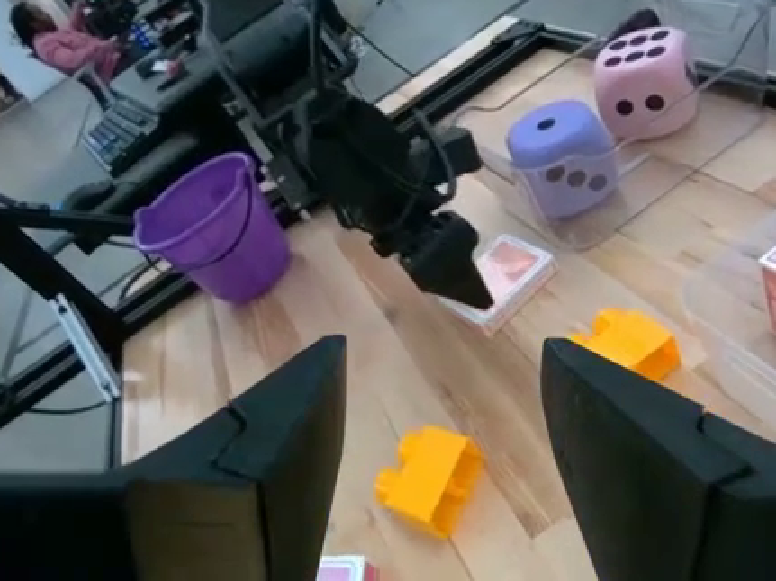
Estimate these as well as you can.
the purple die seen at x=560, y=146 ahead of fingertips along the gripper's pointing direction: 41.4cm
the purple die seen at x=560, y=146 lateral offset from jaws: right 13.5cm
